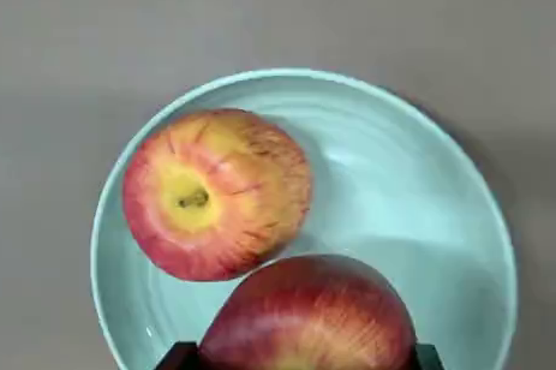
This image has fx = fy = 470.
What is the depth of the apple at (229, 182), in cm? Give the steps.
Actual size ≈ 7.2 cm
Edges: (137, 243), (293, 142)
Size in pixels = √((293 - 137)² + (243 - 142)²) = 186 px
Depth = focal length × actual size / size in pixels = 470 × 7.2 / 186 = 18.2 cm
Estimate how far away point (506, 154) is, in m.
0.210
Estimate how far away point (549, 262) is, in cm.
21.5
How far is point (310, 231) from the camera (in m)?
0.224
